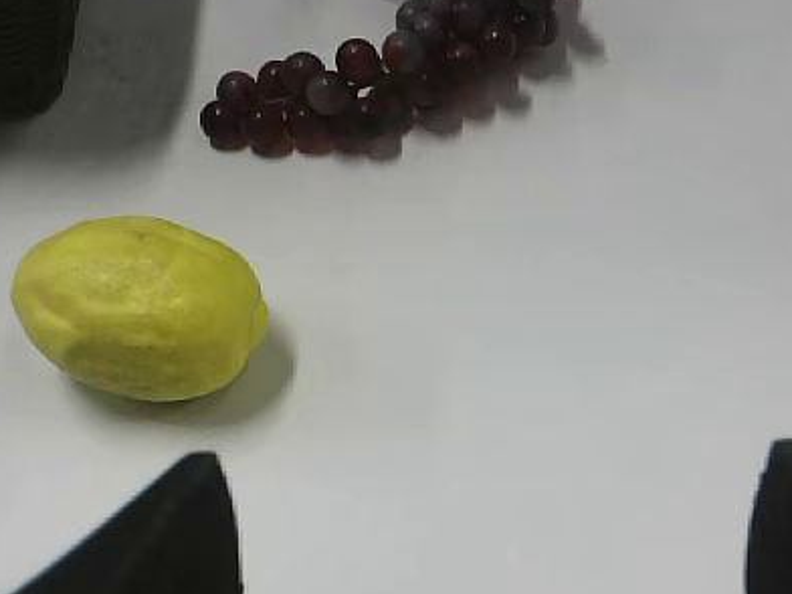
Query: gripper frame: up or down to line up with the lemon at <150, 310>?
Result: down
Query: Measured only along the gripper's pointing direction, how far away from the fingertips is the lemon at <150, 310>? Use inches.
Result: 8.0 in
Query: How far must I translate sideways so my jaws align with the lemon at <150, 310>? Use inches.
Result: left by 4.4 in
